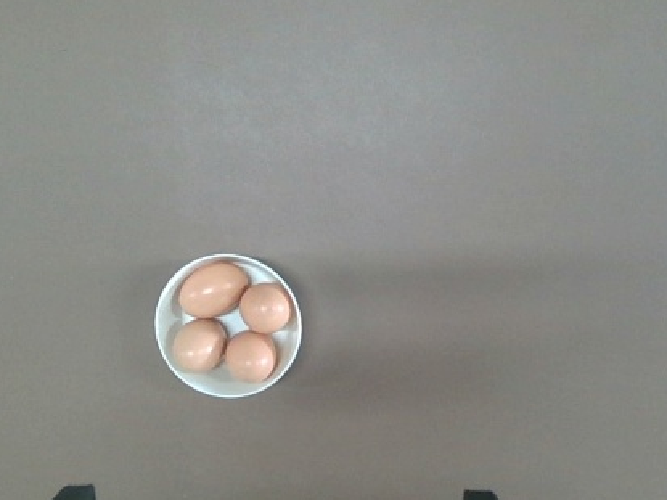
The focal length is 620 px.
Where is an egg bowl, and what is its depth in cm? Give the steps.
Pixel: (214, 383)
Edges: (155, 326), (301, 326)
Size in pixels = 301 − 155 = 146 px
Actual size ≈ 12.2 cm
Depth = focal length × actual size ÷ size in pixels = 620 × 12.2 ÷ 146 = 51.8 cm
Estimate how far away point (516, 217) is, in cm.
53.1
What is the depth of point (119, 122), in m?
0.528
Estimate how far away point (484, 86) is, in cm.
51.6
